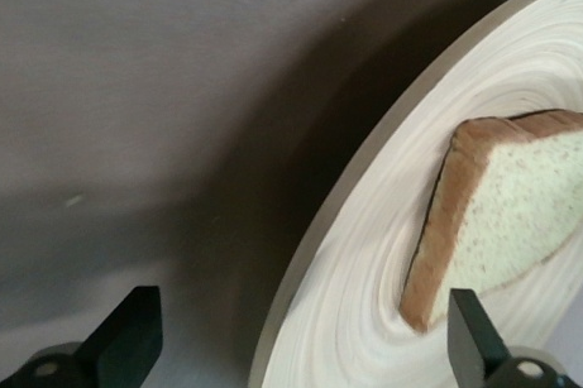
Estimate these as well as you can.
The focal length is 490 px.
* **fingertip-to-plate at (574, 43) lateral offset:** 12.2 cm right
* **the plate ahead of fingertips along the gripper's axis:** 7.2 cm
